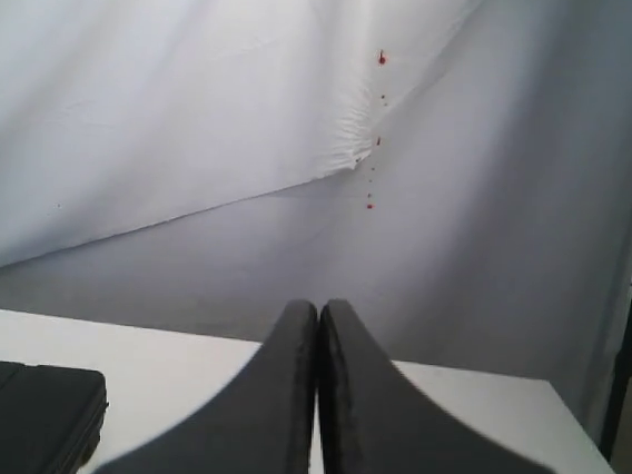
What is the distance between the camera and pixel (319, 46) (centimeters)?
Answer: The depth is 89.7 cm.
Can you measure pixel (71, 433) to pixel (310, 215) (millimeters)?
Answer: 615 mm or so.
